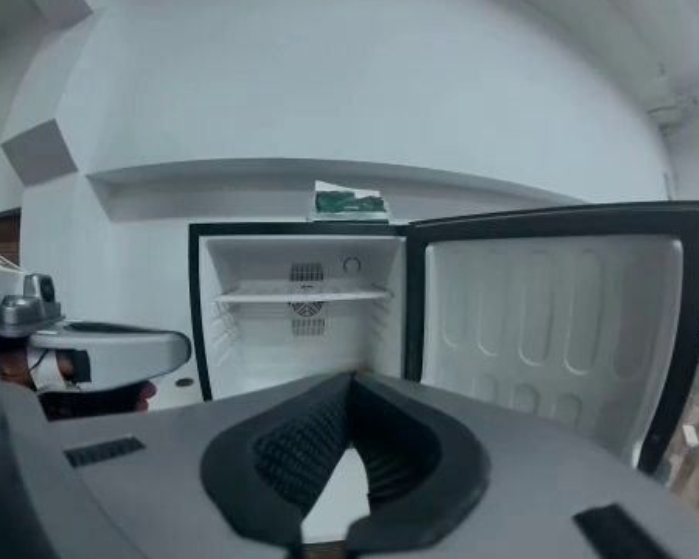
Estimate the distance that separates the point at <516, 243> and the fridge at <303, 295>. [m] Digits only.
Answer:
0.39
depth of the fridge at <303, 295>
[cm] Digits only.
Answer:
48
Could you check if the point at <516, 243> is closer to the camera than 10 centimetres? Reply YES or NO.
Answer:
NO
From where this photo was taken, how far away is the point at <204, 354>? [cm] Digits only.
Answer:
39
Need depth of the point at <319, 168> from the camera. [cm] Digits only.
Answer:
72
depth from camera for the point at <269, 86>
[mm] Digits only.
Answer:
583
